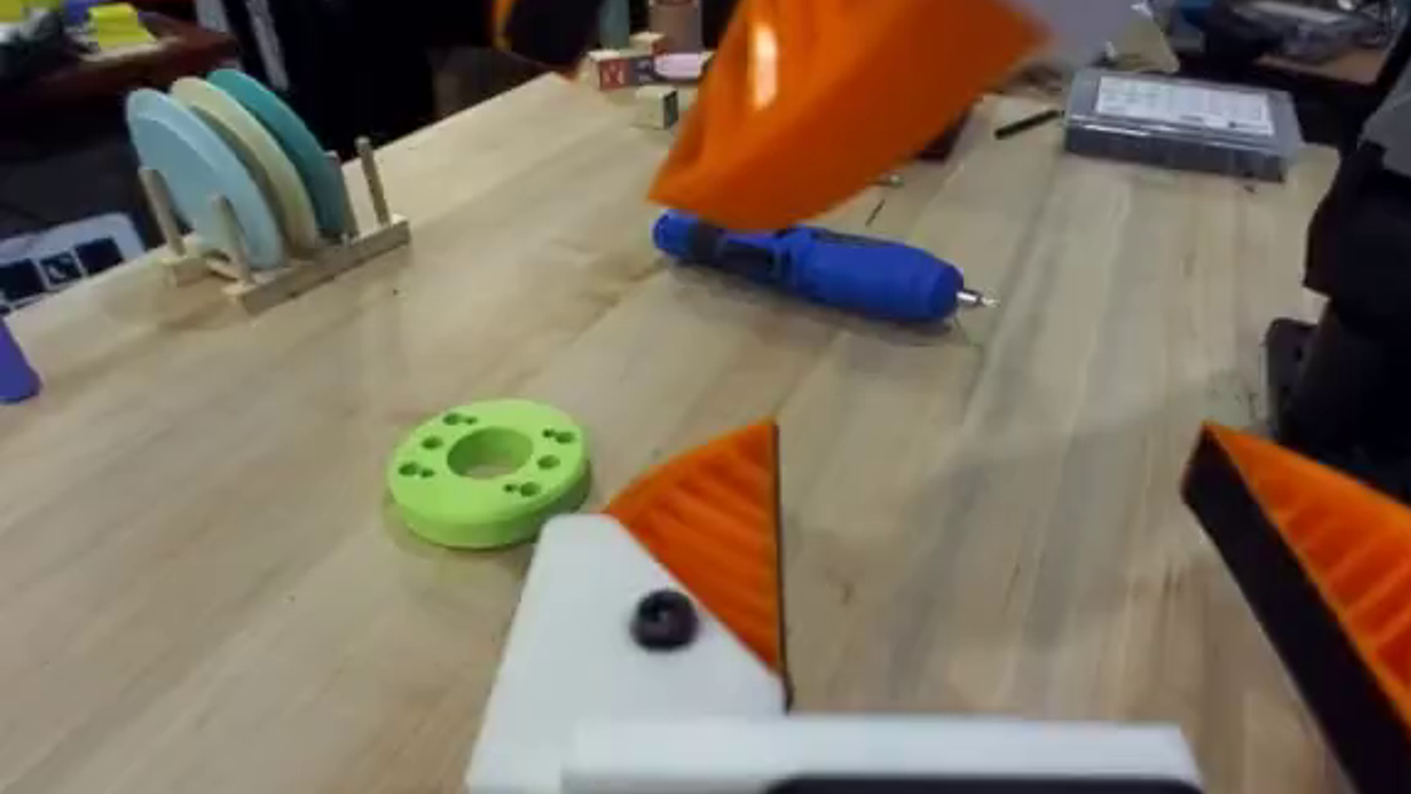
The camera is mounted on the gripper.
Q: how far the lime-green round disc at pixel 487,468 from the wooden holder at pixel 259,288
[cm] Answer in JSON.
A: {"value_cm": 23.0}
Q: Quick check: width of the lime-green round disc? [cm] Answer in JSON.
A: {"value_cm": 8.5}
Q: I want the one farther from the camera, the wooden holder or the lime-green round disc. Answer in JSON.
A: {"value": "wooden holder"}
